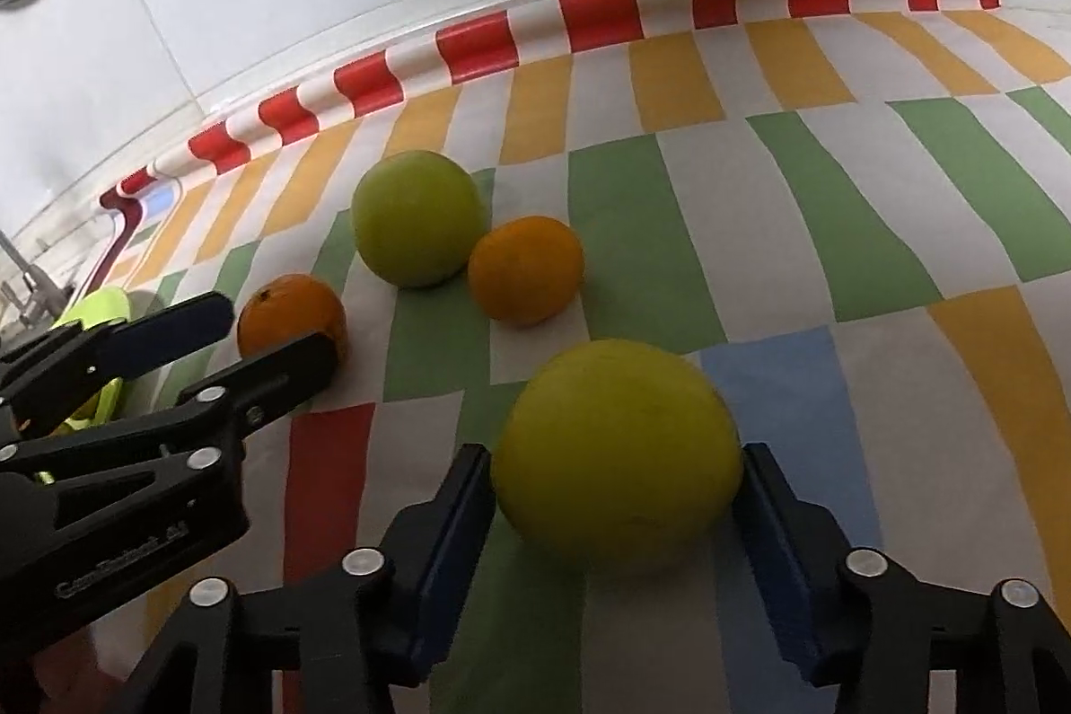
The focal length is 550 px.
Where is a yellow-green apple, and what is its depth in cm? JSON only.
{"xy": [615, 453], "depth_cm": 9.4}
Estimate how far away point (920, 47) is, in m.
0.251
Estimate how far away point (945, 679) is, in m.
0.083
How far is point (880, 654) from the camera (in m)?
0.054
